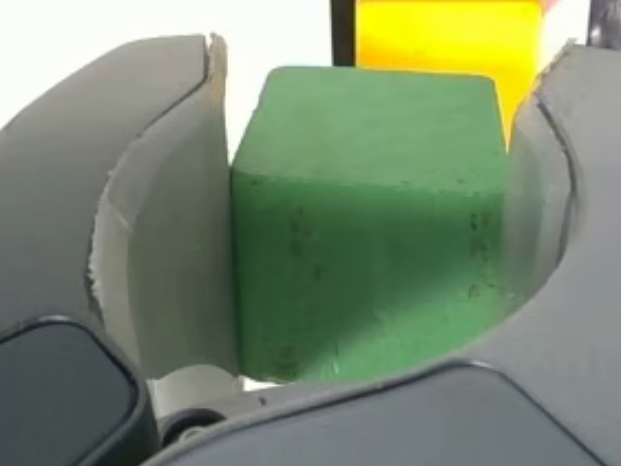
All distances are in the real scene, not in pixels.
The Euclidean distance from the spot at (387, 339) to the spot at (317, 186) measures 2.5 centimeters.
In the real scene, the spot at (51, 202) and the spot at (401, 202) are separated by 5.0 centimeters, point to point.
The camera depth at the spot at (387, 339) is 12.6 centimeters.
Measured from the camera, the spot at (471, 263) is 11.9 centimeters away.
